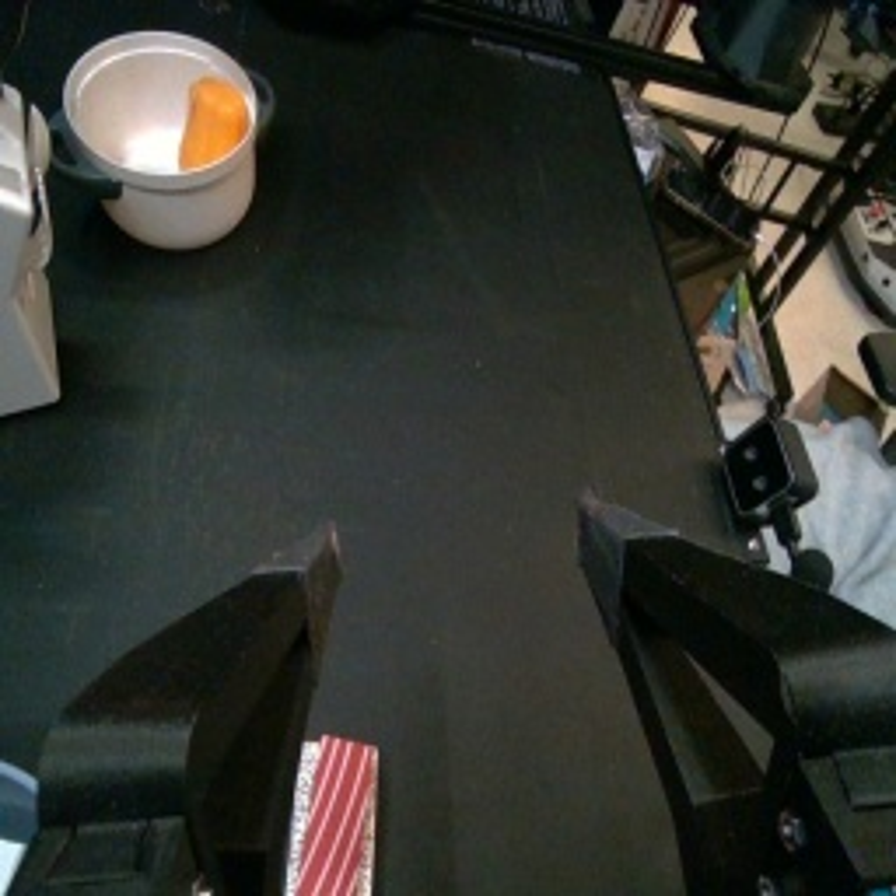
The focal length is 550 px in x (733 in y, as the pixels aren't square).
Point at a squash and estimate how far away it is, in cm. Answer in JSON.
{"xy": [215, 120], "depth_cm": 37.5}
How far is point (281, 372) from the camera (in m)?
0.361
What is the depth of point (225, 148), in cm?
37.7
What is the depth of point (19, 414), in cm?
31.1
